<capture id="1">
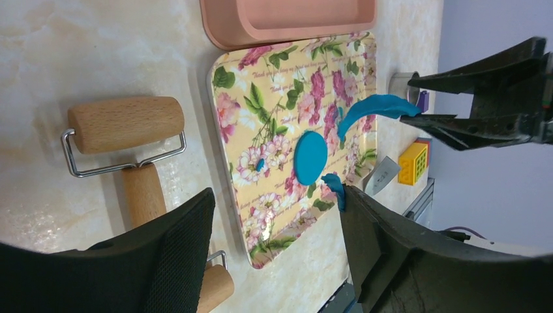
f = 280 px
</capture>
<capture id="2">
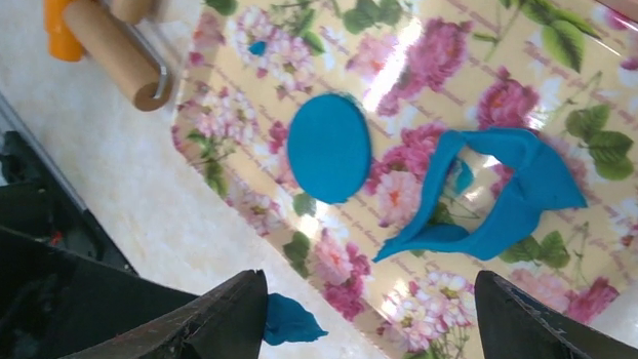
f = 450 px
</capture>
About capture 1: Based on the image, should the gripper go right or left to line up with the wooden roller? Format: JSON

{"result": "left"}

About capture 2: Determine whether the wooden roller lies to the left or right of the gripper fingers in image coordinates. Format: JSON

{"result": "left"}

